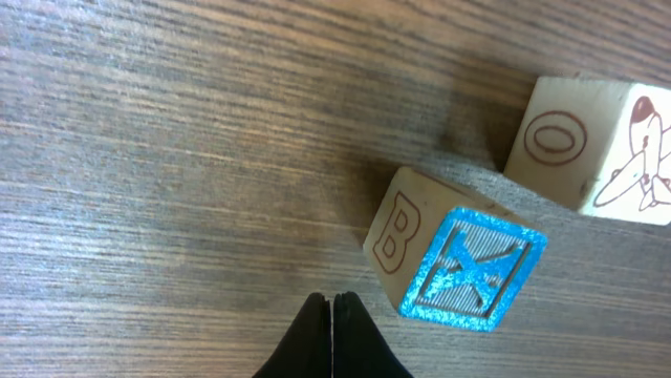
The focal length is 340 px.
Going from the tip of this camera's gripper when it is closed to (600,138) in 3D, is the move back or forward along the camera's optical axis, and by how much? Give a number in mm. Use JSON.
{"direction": "back", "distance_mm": 19}

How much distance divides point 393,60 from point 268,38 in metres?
0.032

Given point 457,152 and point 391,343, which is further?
point 391,343

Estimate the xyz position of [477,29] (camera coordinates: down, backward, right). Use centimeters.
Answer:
(-4.2, -9.0, 3.8)

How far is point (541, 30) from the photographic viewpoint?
0.093 m

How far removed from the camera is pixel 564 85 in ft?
0.282

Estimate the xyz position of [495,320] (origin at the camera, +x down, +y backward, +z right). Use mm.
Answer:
(34, -88, 42)

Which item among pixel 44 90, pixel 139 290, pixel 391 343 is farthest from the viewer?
pixel 391 343

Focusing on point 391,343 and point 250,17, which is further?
point 391,343

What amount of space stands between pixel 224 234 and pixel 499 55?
9.1 cm

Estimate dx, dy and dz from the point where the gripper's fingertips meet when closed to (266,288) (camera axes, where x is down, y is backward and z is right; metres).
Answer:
(-0.003, -0.010, -0.020)

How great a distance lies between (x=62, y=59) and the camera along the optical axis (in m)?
0.075

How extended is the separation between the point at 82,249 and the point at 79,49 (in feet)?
0.167

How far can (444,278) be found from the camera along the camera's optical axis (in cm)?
8.1

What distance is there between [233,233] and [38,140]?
51 millimetres

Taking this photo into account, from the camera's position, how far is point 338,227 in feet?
0.336

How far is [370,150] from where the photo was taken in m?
0.096

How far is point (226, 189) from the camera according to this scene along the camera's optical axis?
92mm

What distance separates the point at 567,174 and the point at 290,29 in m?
0.076

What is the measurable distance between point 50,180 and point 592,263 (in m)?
0.176

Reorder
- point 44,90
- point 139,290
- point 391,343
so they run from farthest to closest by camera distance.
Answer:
point 391,343
point 139,290
point 44,90

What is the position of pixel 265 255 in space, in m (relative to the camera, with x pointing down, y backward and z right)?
(0.020, -0.101, -0.021)

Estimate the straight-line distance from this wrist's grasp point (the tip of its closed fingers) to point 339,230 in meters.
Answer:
0.023

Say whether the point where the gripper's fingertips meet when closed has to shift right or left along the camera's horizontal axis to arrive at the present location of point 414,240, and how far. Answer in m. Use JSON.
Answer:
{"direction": "right", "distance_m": 0.020}

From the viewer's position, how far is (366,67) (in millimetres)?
88

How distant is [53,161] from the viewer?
0.269ft

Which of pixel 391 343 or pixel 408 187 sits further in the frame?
pixel 391 343
